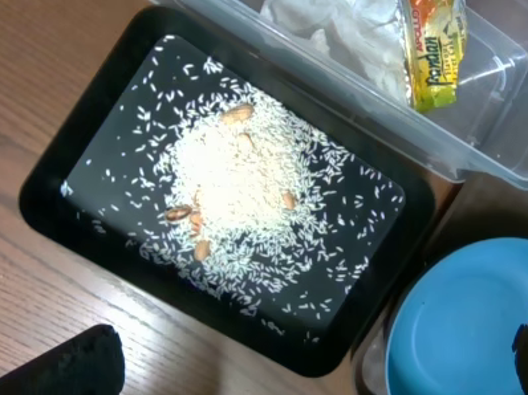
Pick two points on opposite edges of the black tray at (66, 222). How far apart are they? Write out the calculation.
Actual size: about 29.8 cm
Edge pixels: (79, 101), (393, 283)
Apparent size = sqrt((393 - 79)^2 + (283 - 101)^2) = 363 px
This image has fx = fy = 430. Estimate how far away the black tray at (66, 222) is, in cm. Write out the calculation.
Distance = focal length * actual size / apparent size = 430 * 29.8 / 363 = 35.3 cm
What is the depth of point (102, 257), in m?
0.341
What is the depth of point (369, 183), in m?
0.379
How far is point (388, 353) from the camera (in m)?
0.368
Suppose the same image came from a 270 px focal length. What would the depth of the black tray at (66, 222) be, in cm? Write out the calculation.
Distance = focal length * actual size / apparent size = 270 * 29.8 / 363 = 22.2 cm
